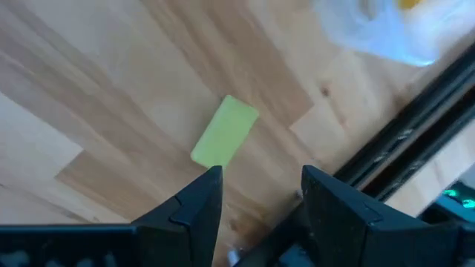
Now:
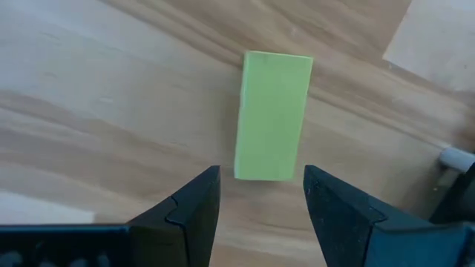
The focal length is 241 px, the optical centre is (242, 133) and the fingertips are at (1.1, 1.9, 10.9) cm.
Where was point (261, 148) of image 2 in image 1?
[215, 148]
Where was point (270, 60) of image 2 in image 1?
[239, 106]
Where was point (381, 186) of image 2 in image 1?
[263, 197]
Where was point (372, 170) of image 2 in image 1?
[262, 186]
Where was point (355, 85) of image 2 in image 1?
[272, 136]
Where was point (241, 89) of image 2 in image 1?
[216, 112]
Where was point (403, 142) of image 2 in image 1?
[282, 175]
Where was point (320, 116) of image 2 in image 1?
[249, 145]
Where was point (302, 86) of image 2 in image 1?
[249, 126]
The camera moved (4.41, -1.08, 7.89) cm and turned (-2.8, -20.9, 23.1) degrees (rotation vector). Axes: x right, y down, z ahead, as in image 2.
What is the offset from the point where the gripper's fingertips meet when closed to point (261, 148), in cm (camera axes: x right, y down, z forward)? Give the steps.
In image 1: (215, 148)
Lens distortion: small
Corrected for the turn = (215, 148) rotated by (2.8, 20.9, -23.1) degrees = (308, 128)
Parallax in x = 308 - 261 = 47 px
Pixels from centre = 308 - 242 = 66 px
Depth = (focal length × move right - pixels from centre × move ahead) / parallax = (241 × 4.41 - 66 × 7.89) / 47 = (1062.81 - 520.74) / 47 = 542.07 / 47 = 11.5 cm
Right of the camera = (x - centre x) × depth / focal length = (261 - 242) × 11.5 / 241 = 0.9 cm
Down from the camera = (y - centre y) × depth / focal length = (148 - 133) × 11.5 / 241 = 0.7 cm
From the fingertips = (right, down, depth) - fingertips = (0.9, 0.7, 11.5) - (1.1, 1.9, 10.9) = (-0.2, -1.2, 0.6) cm
Between the fingers? maybe
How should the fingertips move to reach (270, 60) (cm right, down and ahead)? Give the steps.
In image 1: (239, 106)
Lens distortion: small
Corrected for the turn = (239, 106) rotated by (2.8, 20.9, -23.1) degrees = (314, 78)
Parallax in x = 314 - 270 = 44 px
Pixels from centre = 314 - 242 = 72 px
Depth = (focal length × move right - pixels from centre × move ahead) / parallax = (241 × 4.41 - 72 × 7.89) / 44 = (1062.81 - 568.08) / 44 = 494.73 / 44 = 11.2 cm
Right of the camera = (x - centre x) × depth / focal length = (270 - 242) × 11.2 / 241 = 1.3 cm
Down from the camera = (y - centre y) × depth / focal length = (60 - 133) × 11.2 / 241 = -3.4 cm
From the fingertips = (right, down, depth) - fingertips = (1.3, -3.4, 11.2) - (1.1, 1.9, 10.9) = (0.2, -5.3, 0.3) cm
Between the fingers? no
